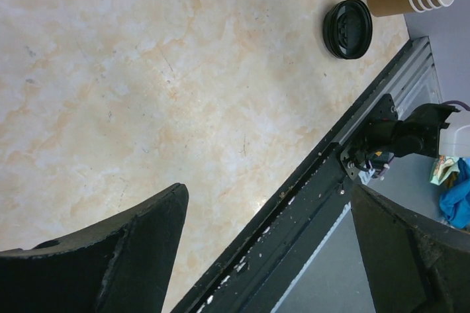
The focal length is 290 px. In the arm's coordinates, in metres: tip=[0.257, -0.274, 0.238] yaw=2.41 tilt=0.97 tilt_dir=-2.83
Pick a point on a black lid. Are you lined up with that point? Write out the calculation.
Black lid: at (348, 21)
Going straight down, the gripper lands at: (152, 158)
Gap right in the image ≈ 0.306 m
Gap up in the image ≈ 0.216 m
Image right, in the arm's axes = (cos(yaw), sin(yaw)) = (cos(2.41), sin(2.41)) = (-0.744, 0.668)
Image up, in the arm's axes = (-sin(yaw), cos(yaw)) = (-0.668, -0.744)
Move = gap right * image right + gap up * image up = 0.306 * (-0.744, 0.668) + 0.216 * (-0.668, -0.744) = (-0.372, 0.044) m
Goal = tip + move = (0.257, -0.274) + (-0.372, 0.044) = (-0.115, -0.230) m
Length of the move = sqrt((-0.372)^2 + 0.044^2) = 0.375 m
Lined up (within 0.02 m)? 0.375 >= 0.02, so no
